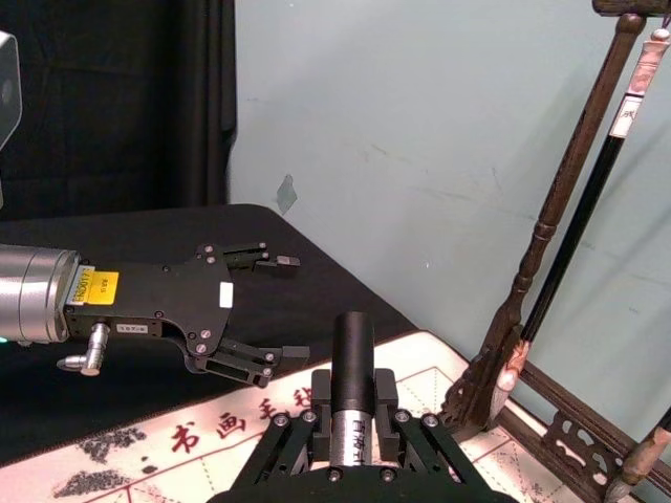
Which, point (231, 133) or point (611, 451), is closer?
point (611, 451)

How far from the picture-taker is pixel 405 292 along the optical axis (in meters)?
0.51

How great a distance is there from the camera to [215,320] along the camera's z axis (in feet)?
0.83

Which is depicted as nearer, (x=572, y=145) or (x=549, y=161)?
(x=572, y=145)

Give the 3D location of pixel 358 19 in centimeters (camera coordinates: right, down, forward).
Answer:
(3.2, -30.3, 53.4)

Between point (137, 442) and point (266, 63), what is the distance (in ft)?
2.13

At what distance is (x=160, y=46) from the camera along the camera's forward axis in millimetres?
818

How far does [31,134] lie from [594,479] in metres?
0.93

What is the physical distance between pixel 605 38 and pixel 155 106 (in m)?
0.81

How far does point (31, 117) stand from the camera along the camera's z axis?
726 millimetres

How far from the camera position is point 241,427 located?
0.33 metres

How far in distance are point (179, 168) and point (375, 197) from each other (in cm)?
54.9

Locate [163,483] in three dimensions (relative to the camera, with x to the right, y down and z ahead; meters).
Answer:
(-0.118, 0.161, 0.283)

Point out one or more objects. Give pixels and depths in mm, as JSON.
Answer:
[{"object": "marker", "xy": [353, 351], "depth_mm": 164}]

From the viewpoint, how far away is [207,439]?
319 millimetres

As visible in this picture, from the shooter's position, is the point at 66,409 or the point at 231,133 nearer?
the point at 66,409

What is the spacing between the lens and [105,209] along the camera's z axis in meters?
0.87

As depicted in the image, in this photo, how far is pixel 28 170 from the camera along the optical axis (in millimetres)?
755
